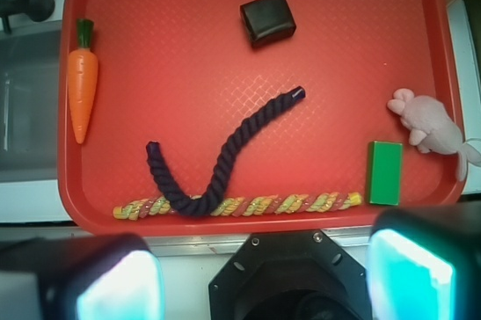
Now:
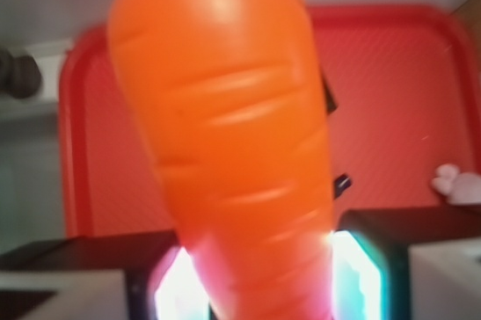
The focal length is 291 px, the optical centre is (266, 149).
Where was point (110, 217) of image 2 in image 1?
[96, 113]
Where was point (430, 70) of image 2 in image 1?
[396, 4]
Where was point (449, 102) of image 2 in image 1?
[414, 34]
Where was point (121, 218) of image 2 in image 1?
[105, 114]
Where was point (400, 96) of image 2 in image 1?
[364, 25]
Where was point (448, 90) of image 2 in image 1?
[414, 24]
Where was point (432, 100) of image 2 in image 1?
[396, 31]
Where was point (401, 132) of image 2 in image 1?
[362, 57]
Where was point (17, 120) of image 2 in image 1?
[31, 34]
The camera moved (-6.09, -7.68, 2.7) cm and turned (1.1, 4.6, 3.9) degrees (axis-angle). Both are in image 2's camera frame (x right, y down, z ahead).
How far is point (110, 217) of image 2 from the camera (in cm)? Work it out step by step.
In image 1: (96, 113)
Lens distortion: too large to triangulate
Depth by eye ≈ 24.3 cm
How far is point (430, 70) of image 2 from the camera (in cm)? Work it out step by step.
In image 1: (396, 4)
Lens distortion: too large to triangulate
Depth by eye ≈ 28.2 cm
